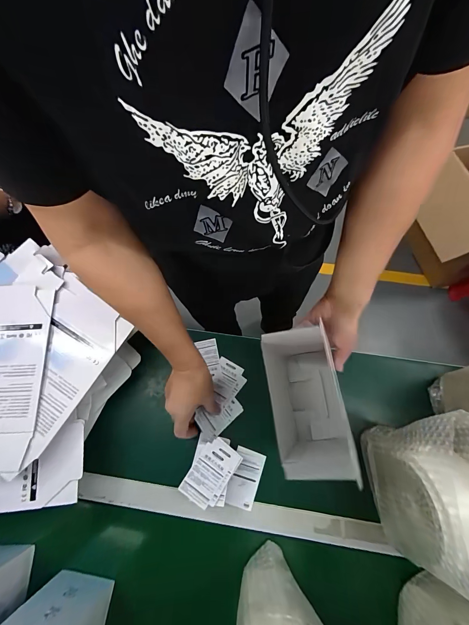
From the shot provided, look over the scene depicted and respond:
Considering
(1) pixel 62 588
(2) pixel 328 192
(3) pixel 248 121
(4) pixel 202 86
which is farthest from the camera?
(1) pixel 62 588

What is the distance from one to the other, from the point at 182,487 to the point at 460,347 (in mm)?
1431

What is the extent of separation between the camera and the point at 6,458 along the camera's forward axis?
423 millimetres

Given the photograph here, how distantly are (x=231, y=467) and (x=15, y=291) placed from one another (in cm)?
50.1

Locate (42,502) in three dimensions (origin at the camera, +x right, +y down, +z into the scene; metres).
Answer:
(-0.307, 0.304, 0.436)

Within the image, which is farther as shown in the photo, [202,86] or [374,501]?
[374,501]

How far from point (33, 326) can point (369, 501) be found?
0.66 metres

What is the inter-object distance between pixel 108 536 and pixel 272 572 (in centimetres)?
32.1

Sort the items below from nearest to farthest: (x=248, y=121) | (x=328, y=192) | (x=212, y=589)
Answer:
1. (x=248, y=121)
2. (x=328, y=192)
3. (x=212, y=589)

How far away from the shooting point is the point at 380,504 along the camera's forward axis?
45.5 cm

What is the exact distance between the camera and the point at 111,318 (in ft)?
1.58

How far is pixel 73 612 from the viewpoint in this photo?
38.4cm

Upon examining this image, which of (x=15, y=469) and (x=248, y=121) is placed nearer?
(x=248, y=121)

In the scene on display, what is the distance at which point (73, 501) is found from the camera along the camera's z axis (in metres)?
0.44

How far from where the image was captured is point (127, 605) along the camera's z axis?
461mm

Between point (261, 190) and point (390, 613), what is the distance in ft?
2.17

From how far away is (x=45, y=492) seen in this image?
0.44m

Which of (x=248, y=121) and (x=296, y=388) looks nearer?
(x=248, y=121)

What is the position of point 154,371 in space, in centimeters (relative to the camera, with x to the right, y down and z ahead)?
(-16.5, 12.2, 56.2)

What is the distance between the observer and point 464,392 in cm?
48.1

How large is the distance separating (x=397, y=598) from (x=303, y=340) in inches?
17.19

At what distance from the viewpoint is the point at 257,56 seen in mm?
155

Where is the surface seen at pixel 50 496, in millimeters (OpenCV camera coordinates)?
(-297, 296, 438)
